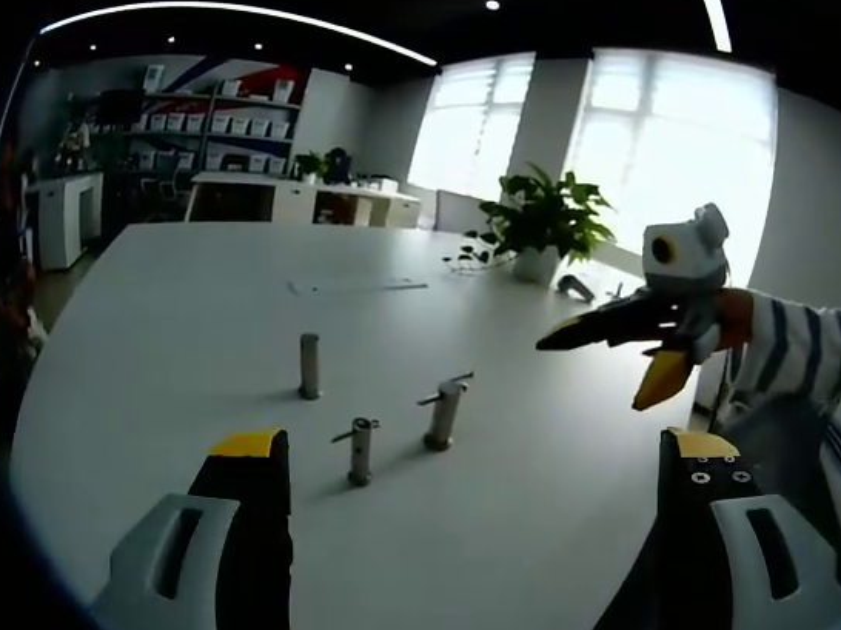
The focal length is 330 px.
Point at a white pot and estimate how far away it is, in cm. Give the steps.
Pixel: (535, 265)
Edges: (517, 258), (558, 269)
Apparent span = sqrt((558 - 517)**2 + (269 - 258)**2) = 42 px
Physical span ~ 13.5 cm
Depth = focal length * physical span / apparent span = 330 * 13.5 / 42 = 106.1 cm
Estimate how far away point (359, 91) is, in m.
4.608
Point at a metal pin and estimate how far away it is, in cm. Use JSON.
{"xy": [310, 392], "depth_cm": 28.0}
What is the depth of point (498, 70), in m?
3.187
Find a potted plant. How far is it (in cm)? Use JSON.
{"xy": [546, 222], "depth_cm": 92.3}
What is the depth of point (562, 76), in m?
2.527
